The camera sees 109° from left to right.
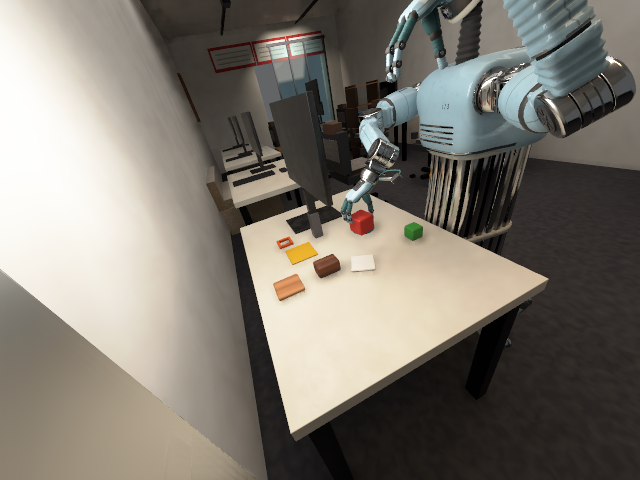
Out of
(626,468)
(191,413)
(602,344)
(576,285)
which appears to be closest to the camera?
(191,413)

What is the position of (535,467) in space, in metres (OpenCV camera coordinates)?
(0.804, 0.849, 0.850)

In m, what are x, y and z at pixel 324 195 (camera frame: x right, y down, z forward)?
(0.018, -0.181, 0.926)

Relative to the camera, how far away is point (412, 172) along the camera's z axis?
3.650m

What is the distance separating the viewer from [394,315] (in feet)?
2.152

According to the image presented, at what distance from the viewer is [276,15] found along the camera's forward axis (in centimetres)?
511.2

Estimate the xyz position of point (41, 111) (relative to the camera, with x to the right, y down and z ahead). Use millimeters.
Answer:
(-622, -287, 509)

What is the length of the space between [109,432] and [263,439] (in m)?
1.344

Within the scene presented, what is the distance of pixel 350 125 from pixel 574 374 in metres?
4.620

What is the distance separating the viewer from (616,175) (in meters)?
2.406

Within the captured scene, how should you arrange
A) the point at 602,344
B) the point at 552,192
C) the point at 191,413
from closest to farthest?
1. the point at 191,413
2. the point at 602,344
3. the point at 552,192

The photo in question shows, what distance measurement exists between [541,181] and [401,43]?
3321mm

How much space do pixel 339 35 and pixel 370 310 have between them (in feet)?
25.691

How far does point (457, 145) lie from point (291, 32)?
23.336 ft

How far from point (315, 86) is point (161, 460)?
5.720 meters

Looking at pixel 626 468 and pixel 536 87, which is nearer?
pixel 536 87

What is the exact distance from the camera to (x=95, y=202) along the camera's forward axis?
0.568m

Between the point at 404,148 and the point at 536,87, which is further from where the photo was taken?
the point at 404,148

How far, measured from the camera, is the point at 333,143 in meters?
2.351

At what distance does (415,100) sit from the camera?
908 mm

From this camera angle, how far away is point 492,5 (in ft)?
9.827

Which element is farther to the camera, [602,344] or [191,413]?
[602,344]

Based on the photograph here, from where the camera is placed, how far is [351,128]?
4593 millimetres
